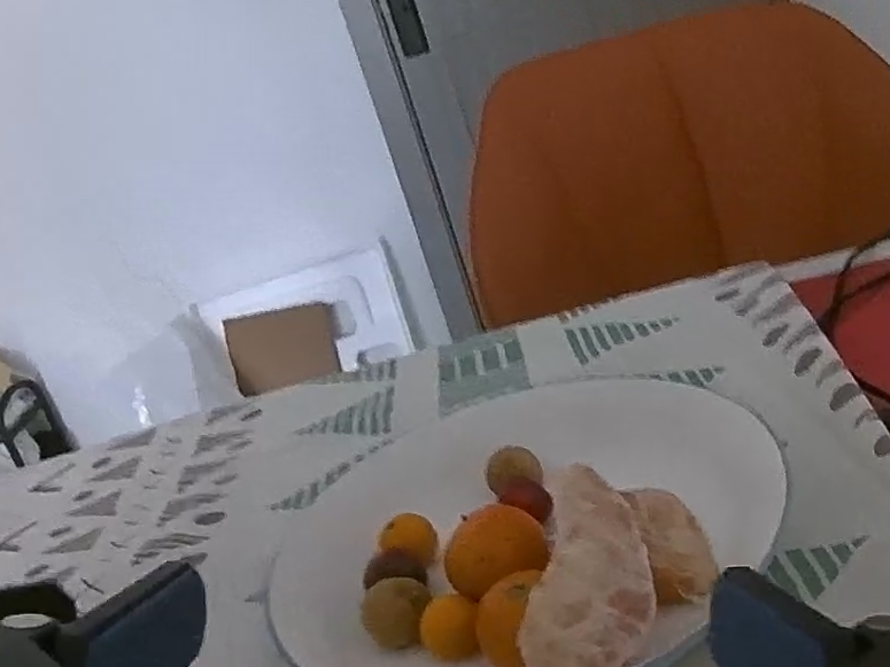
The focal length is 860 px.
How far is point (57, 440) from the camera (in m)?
1.994
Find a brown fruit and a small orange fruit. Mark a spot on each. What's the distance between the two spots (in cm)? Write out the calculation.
Brown fruit: at (393, 606), depth ≈ 32.2 cm
Small orange fruit: at (501, 540), depth ≈ 31.7 cm
Offset across the image ≈ 4.9 cm
Depth offset = 32.2 - 31.7 = 0.5 cm
Total distance = √(offset across the image² + depth offset²) = √(4.9² + 0.5²) = 4.9 cm
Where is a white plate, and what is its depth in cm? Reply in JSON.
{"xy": [660, 435], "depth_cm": 37.2}
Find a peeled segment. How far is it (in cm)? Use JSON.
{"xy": [590, 612], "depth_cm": 26.4}
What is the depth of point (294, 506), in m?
0.462
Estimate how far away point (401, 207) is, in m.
1.800
